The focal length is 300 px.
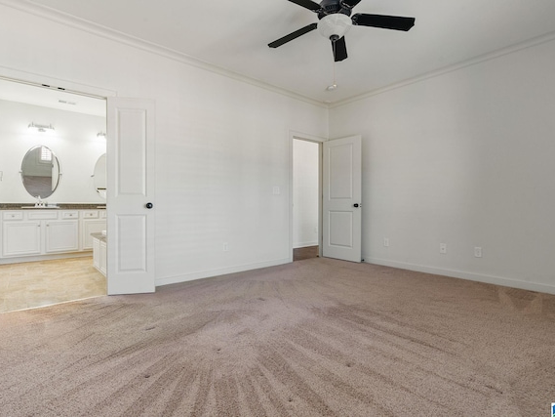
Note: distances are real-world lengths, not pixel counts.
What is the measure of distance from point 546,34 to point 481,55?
592 millimetres

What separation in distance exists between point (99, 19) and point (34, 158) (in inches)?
154

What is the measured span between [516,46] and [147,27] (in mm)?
4086

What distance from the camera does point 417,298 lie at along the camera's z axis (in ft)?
10.0

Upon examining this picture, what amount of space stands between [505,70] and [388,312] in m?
3.18

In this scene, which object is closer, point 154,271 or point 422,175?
point 154,271

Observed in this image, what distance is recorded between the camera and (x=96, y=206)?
583 cm

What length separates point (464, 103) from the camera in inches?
151

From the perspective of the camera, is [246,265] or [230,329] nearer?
[230,329]

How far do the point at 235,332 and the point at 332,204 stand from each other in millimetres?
3461

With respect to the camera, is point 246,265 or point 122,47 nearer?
point 122,47

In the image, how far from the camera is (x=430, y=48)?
345 cm

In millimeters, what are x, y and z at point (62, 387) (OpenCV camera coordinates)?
(-1130, 939, 1548)

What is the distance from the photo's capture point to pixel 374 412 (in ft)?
4.50

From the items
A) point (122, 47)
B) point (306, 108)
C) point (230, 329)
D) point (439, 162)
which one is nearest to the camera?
point (230, 329)

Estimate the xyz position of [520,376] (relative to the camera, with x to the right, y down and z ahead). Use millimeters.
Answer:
(1372, 949, 1678)

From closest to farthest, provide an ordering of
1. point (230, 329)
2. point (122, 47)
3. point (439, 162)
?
1. point (230, 329)
2. point (122, 47)
3. point (439, 162)

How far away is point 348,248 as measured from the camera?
5003mm

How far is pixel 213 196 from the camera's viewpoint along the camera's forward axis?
394 cm

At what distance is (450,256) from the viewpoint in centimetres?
399

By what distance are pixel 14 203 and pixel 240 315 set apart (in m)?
5.25

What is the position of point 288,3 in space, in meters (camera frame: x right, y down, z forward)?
(0.09, -1.84, 2.65)

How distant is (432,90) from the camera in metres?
4.13
